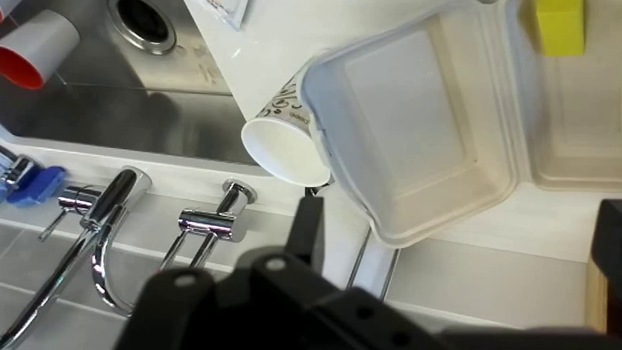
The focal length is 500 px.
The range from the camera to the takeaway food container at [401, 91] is 43 cm.
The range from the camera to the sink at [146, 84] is 127 cm.
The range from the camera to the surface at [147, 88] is 128 cm.
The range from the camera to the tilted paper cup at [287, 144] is 44 cm.
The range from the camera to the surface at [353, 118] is 42 cm.
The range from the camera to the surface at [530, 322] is 60 cm.
